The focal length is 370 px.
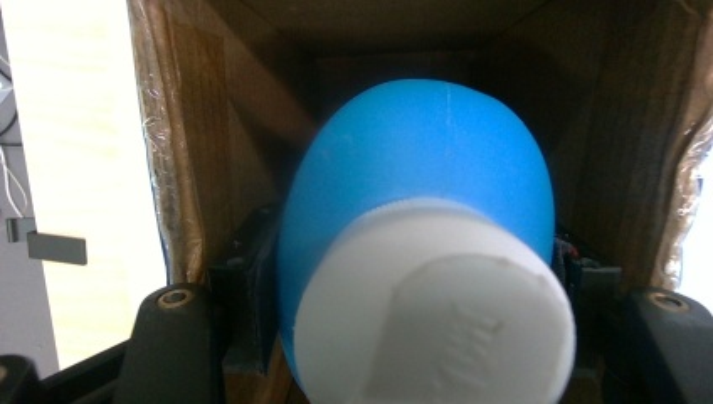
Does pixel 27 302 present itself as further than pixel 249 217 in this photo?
Yes

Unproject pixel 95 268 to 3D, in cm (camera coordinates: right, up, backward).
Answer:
(-20.3, -5.1, -28.0)

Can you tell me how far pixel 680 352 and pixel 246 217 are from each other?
8.5 centimetres

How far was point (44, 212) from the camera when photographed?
0.274 meters

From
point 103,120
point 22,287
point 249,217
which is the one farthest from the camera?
point 22,287

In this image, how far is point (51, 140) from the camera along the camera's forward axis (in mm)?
261

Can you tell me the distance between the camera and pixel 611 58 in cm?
8.3

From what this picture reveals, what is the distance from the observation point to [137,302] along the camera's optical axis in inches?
11.12

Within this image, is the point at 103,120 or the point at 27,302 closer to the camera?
the point at 103,120

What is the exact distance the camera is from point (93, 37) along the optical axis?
0.792 ft

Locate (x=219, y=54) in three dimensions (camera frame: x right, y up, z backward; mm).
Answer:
(-27, 30, -73)

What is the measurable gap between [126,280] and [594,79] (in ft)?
1.036

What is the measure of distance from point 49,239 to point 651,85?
0.362 m

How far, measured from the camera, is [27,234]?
27.7 centimetres

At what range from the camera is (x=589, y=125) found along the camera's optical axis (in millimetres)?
91

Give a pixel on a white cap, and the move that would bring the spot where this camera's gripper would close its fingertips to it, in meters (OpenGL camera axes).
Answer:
(438, 329), offset (0.003, -0.011, 0.059)

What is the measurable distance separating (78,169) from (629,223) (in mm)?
322

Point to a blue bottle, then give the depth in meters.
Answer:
(421, 186), 0.070 meters

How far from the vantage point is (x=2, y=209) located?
296mm
